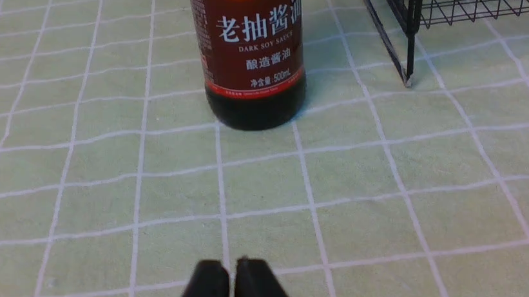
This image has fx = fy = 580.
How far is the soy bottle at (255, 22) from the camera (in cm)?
32.0
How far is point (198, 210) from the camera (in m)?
0.317
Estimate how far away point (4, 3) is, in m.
0.538
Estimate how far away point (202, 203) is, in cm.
32.0
